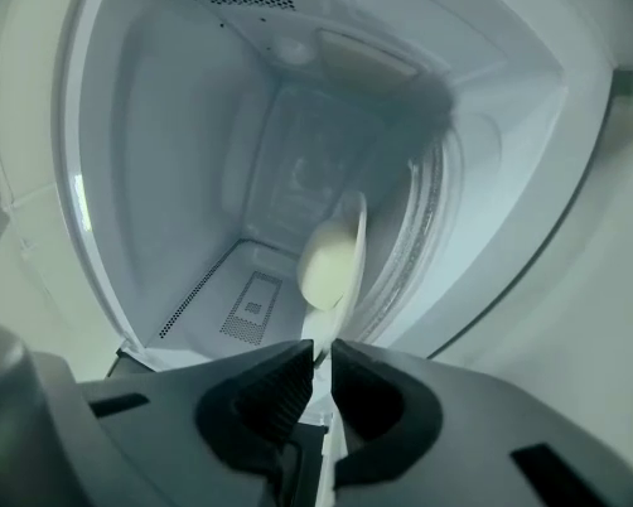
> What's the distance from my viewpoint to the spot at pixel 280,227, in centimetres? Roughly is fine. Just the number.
34
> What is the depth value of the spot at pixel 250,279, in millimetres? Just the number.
301
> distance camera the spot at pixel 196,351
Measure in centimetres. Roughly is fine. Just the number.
18
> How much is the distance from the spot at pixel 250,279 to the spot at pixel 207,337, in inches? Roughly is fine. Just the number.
5
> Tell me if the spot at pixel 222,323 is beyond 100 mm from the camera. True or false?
True.
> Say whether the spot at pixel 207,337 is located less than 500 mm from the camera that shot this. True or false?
True.
